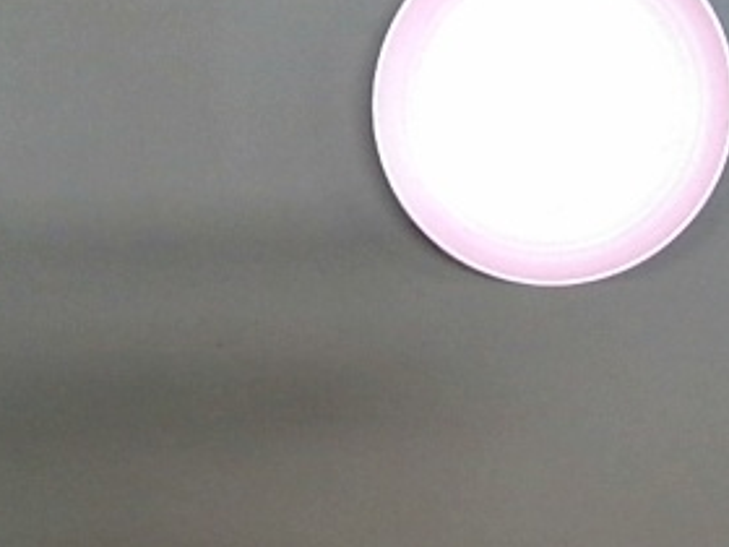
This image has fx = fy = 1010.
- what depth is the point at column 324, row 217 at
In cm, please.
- I'd say 58.9 centimetres.
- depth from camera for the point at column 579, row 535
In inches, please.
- Roughly 23.8 inches from the viewpoint.
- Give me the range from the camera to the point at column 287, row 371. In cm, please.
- It's about 60.5 centimetres away.
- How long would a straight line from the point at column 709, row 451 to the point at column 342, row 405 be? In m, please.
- I'd say 0.221 metres.
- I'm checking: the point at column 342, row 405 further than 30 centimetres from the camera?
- yep
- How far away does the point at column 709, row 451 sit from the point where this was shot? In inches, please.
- The point at column 709, row 451 sits about 23.2 inches away.
